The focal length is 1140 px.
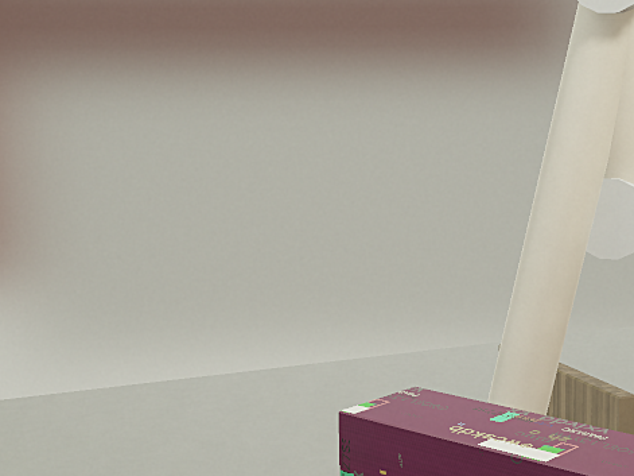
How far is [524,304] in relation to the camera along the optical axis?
76.2cm

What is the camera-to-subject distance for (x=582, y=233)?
747 mm

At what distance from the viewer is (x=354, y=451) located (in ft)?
1.814

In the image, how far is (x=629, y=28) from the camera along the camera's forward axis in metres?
0.713

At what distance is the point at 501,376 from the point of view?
77.8cm

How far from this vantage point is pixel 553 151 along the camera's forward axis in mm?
739

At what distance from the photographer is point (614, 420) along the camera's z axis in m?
2.383

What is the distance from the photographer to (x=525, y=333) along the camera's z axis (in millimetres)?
762
